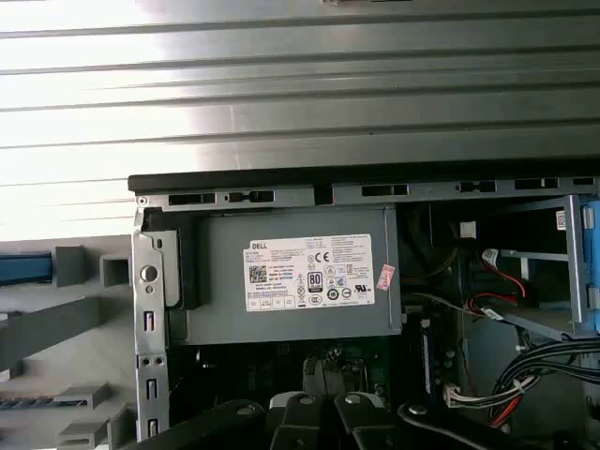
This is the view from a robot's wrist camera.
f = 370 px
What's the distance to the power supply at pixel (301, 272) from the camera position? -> Around 22.2 cm.
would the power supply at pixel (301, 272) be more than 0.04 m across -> yep
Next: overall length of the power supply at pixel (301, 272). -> My estimate is 12.5 cm.
